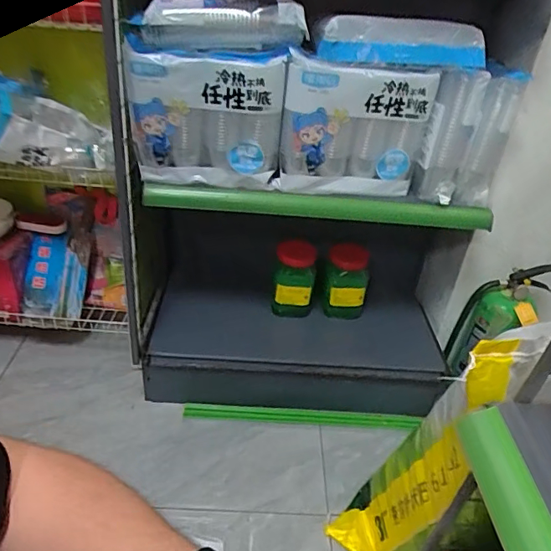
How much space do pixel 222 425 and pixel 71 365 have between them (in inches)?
15.56

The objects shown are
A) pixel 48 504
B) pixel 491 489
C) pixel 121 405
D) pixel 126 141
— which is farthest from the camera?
pixel 121 405

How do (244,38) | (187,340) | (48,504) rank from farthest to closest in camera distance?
(187,340), (244,38), (48,504)

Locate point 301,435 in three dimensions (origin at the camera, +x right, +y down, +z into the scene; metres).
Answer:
(0.057, 0.361, 1.104)

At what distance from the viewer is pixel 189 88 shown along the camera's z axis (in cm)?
75.9

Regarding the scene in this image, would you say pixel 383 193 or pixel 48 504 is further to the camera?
pixel 383 193

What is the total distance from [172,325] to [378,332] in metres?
0.509

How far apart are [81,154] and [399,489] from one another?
0.852 metres

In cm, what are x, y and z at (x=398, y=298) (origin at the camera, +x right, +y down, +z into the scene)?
(32.3, 6.1, 129.1)

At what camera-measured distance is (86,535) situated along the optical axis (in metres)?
0.316

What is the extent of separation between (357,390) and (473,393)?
2.167ft

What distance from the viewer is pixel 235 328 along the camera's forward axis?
4.019 feet

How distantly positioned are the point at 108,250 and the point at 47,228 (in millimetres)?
146

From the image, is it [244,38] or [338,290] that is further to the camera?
[338,290]

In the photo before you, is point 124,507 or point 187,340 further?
point 187,340

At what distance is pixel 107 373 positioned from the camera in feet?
3.814

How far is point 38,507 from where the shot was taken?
328 millimetres

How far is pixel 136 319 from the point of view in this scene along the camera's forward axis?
1025 millimetres

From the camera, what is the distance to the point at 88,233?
1175 millimetres

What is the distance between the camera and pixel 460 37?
2.672 ft

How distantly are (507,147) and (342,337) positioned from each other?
556 millimetres

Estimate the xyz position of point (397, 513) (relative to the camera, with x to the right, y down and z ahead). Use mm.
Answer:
(204, 399, 822)

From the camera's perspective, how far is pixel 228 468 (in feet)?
3.419
